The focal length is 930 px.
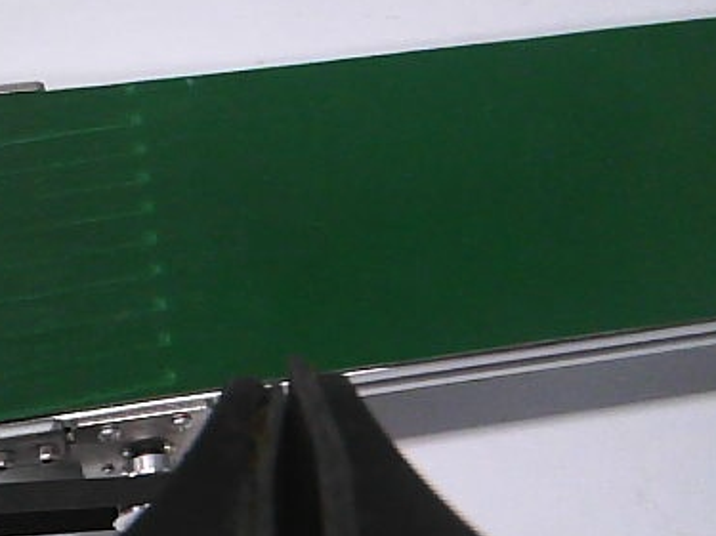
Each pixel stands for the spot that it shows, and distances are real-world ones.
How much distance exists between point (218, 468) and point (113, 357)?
0.798ft

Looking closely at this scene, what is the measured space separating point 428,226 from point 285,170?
0.202ft

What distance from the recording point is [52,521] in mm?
324

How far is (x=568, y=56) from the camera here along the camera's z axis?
0.42 m

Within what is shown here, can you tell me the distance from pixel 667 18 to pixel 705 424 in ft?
0.81

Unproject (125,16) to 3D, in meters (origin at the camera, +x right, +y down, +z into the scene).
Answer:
(-0.128, -0.139, 0.504)

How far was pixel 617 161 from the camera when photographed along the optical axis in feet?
1.30

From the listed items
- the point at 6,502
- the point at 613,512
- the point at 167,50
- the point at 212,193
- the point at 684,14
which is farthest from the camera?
the point at 684,14

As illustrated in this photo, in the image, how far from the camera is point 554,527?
385 mm

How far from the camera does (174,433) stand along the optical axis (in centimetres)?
33.2

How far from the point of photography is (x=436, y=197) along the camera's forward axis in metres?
0.38

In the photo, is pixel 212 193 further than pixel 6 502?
Yes

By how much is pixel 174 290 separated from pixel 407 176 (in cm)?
10.6

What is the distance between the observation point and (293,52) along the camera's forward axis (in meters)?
0.50

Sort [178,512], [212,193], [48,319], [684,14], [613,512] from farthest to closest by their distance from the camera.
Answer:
[684,14]
[613,512]
[212,193]
[48,319]
[178,512]

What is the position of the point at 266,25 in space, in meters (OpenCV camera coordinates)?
(-0.051, -0.135, 0.512)

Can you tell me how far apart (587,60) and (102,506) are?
278 mm

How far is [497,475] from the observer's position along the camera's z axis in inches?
15.48

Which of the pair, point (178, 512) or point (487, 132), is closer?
point (178, 512)

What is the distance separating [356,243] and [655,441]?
0.16 meters

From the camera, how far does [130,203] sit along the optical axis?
1.182 ft

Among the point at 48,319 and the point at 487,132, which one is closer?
the point at 48,319

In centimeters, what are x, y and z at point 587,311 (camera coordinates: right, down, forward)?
(8.4, 1.6, 35.6)
